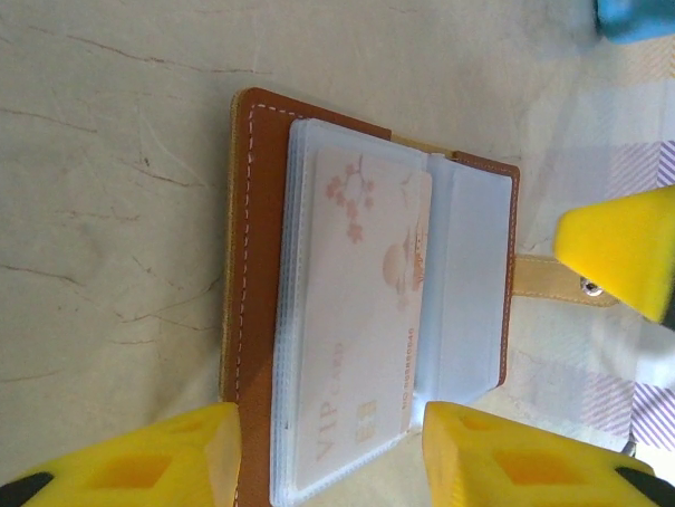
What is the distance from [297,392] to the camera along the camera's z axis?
0.346 feet

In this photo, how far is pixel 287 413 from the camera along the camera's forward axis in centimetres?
10.5

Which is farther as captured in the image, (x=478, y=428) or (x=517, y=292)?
(x=517, y=292)

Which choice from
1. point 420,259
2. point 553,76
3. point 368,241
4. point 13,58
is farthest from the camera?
point 553,76

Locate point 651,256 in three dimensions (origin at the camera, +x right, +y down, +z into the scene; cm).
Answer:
(7.9, 0.1, 11.2)

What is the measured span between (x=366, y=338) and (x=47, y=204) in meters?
0.083

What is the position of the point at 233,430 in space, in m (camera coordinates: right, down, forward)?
(-0.021, 0.035, 0.086)

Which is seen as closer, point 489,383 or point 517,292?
point 489,383

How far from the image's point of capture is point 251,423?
10.0 cm

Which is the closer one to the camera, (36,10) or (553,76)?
(36,10)

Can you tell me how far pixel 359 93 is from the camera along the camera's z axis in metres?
0.130

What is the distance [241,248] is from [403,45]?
0.094 metres

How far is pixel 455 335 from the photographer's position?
0.166m

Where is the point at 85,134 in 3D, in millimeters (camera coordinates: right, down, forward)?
(-45, -21, 76)

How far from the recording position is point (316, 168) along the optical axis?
0.335ft

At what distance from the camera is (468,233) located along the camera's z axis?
0.167 meters

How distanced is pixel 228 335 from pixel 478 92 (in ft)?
0.491

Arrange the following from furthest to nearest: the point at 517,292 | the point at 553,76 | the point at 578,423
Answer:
the point at 578,423 > the point at 553,76 > the point at 517,292

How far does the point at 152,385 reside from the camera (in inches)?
3.49

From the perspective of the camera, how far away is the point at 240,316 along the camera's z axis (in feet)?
0.312

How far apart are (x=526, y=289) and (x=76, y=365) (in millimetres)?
199

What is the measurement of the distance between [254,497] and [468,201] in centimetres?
12.1
